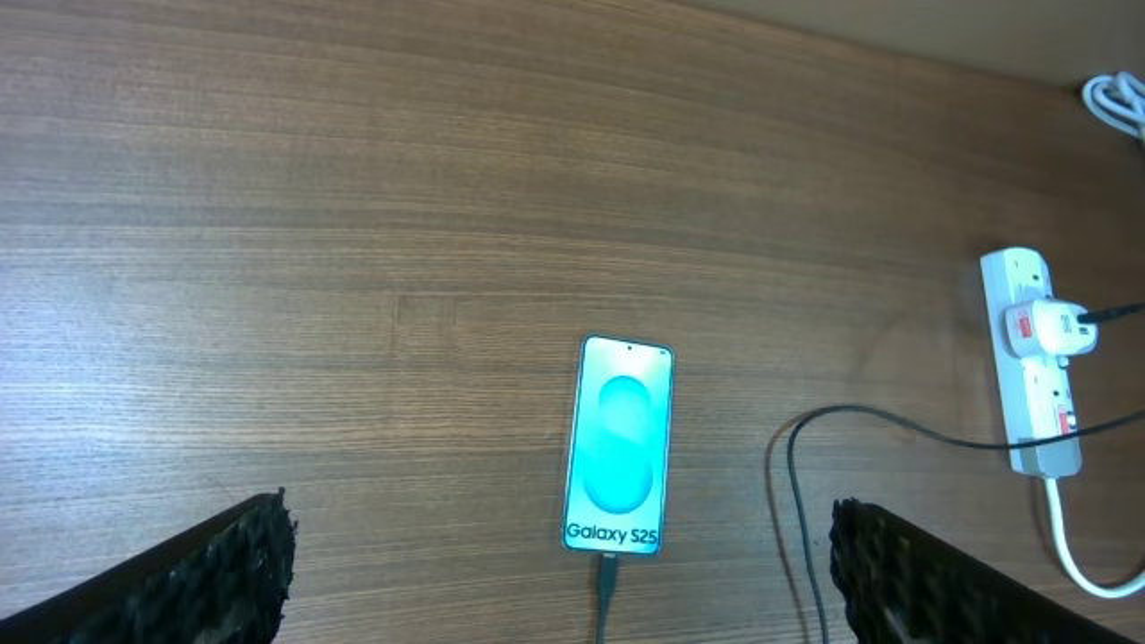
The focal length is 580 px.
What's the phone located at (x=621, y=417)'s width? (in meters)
roughly 0.070 metres
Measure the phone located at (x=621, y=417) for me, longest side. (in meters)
roughly 0.144 metres
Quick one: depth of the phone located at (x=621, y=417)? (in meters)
roughly 0.409 metres
